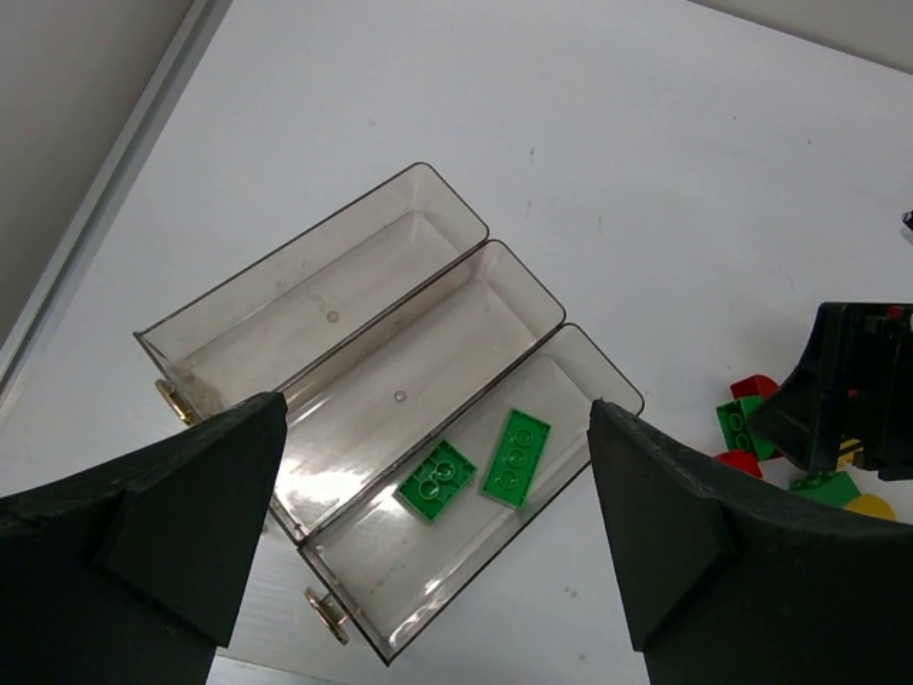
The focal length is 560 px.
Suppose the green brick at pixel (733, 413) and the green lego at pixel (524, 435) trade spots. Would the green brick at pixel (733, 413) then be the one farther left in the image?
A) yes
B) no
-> A
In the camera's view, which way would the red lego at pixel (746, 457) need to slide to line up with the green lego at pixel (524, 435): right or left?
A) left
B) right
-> A
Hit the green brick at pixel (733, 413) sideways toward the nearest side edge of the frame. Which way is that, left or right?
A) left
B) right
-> B
